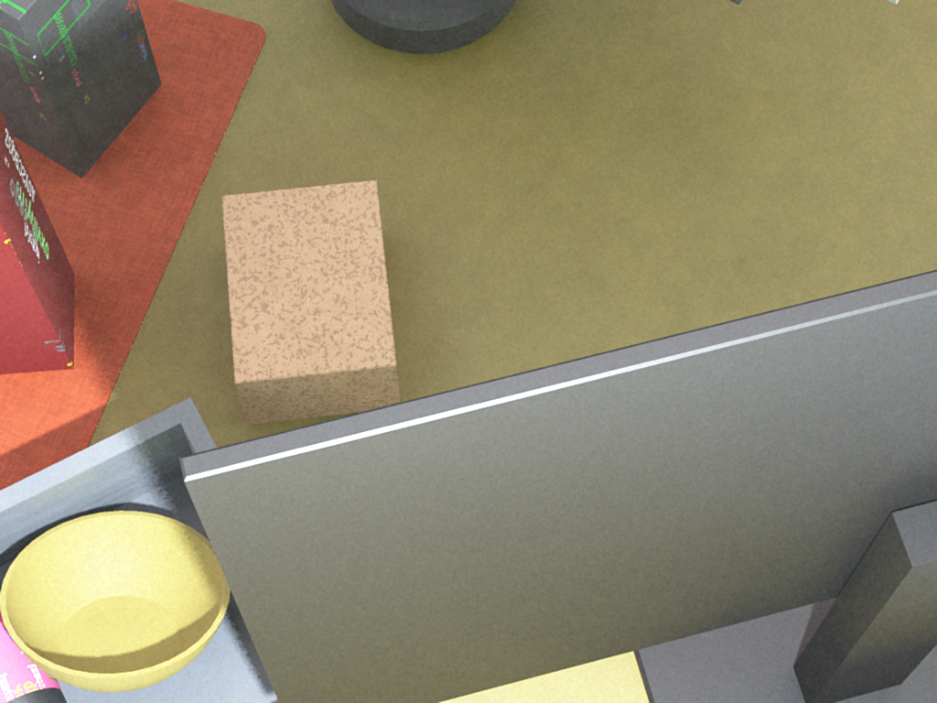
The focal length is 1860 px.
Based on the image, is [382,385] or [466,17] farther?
[466,17]

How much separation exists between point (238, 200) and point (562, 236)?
0.673 ft

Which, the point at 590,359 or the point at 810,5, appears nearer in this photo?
the point at 590,359

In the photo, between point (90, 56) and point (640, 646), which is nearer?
point (640, 646)

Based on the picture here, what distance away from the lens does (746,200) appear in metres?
1.169

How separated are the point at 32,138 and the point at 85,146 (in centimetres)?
3.8

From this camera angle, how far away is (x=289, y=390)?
1069 mm

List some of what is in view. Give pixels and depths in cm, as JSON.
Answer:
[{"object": "box", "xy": [309, 302], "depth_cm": 107.0}]

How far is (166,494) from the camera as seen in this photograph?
1.088 metres

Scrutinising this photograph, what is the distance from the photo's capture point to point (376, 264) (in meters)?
1.079

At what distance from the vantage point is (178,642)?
1.031m

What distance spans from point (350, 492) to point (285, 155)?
615mm

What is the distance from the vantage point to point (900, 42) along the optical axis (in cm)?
121.5

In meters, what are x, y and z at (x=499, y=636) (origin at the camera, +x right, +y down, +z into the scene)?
(0.013, 0.125, 0.814)

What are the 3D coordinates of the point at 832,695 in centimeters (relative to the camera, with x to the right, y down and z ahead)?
(19.8, 18.7, 100.9)

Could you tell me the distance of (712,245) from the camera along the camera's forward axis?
1.156 metres

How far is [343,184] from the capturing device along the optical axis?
1.100 meters

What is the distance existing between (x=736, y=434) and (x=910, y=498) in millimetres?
171
